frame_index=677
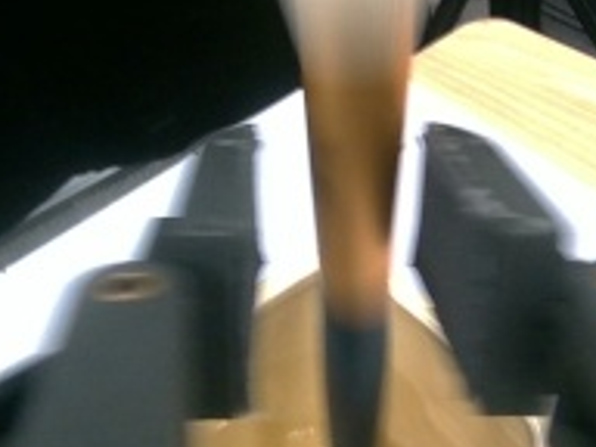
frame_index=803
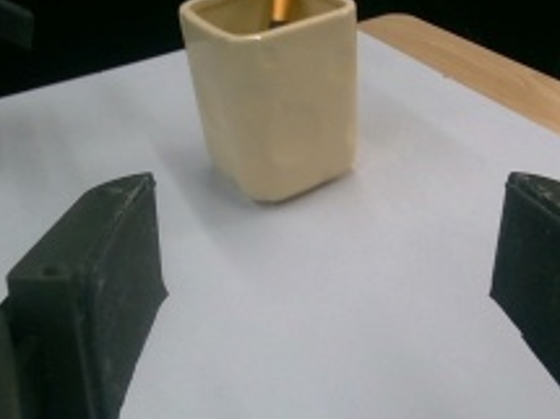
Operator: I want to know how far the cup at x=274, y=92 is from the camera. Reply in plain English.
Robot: In camera coordinates, the cup at x=274, y=92 has a depth of 31 cm.
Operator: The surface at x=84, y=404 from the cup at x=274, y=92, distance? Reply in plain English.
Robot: The actual distance between the surface at x=84, y=404 and the cup at x=274, y=92 is close to 25 cm.
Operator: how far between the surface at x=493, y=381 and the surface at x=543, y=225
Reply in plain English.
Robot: Taking depth into account, the surface at x=493, y=381 and the surface at x=543, y=225 are 18 cm apart.
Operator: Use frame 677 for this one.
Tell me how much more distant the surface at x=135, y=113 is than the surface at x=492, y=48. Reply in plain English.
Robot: From the camera, the surface at x=135, y=113 is more distant than the surface at x=492, y=48 by 82 cm.
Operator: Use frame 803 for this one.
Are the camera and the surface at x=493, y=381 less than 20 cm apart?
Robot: No.
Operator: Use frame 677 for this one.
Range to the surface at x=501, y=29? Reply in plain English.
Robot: From the look of it, the surface at x=501, y=29 is 45 cm from the camera.
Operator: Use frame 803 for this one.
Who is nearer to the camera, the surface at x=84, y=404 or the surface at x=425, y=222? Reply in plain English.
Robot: The surface at x=84, y=404 and the surface at x=425, y=222 differ in depth, and the closer of them is the surface at x=84, y=404.
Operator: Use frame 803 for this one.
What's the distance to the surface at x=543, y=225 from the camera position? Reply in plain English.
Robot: The distance from the camera to the surface at x=543, y=225 comes out to 9 cm.
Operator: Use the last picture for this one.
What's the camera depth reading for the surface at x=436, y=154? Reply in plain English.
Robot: The camera sees the surface at x=436, y=154 at a depth of 39 cm.
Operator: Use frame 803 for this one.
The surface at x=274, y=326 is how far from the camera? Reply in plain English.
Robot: Relative to the camera, the surface at x=274, y=326 sits at a depth of 28 cm.
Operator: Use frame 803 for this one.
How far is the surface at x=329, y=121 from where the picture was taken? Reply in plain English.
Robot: Measured from the camera, the surface at x=329, y=121 is 34 cm away.
